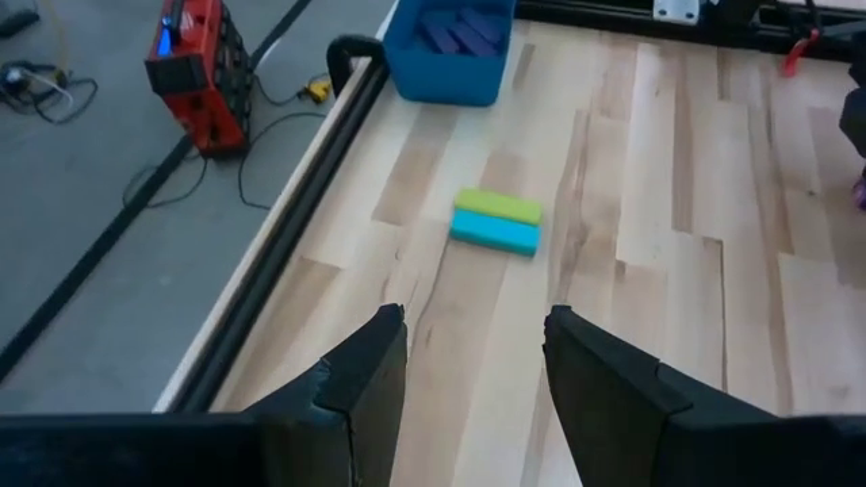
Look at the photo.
Q1. Along the approach vector, what's the offset from the TCP to the yellow-green block at (489, 203)? Reply in plain English.
A1. The forward offset of the yellow-green block at (489, 203) from the gripper's fingertips along the tool axis is 28.5 centimeters.

Q2. How far to go forward till I'm level with the cyan-blue block at (494, 232)? Reply in plain English.
A2. The approach-axis offset between the TCP and the cyan-blue block at (494, 232) is 26.2 centimeters.

Q3. left or right of the gripper, the cyan-blue block at (494, 232)? Reply in plain English.
A3. In the photo, the cyan-blue block at (494, 232) is found to the right of the gripper.

Q4. am I lined up on the yellow-green block at (489, 203) to within 2 centimeters
A4. no

